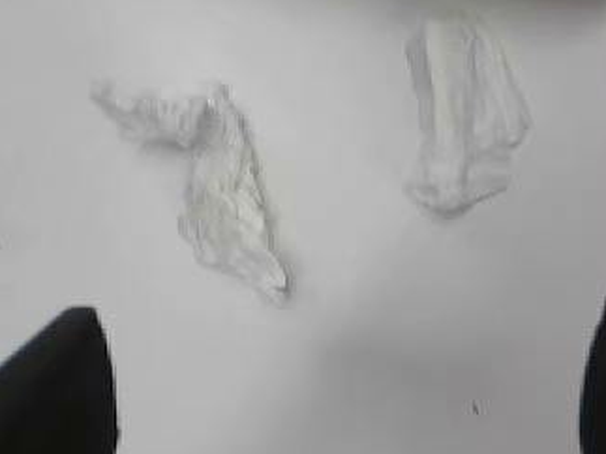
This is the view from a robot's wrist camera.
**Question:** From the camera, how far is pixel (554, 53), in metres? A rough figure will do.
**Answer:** 0.32 m

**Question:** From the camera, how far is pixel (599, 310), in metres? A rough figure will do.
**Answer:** 0.33 m

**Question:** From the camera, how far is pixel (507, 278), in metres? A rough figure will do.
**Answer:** 0.33 m

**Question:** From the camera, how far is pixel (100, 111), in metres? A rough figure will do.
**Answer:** 0.34 m

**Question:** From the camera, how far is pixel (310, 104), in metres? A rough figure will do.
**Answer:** 0.33 m

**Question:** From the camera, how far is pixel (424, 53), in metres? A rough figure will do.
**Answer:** 0.31 m

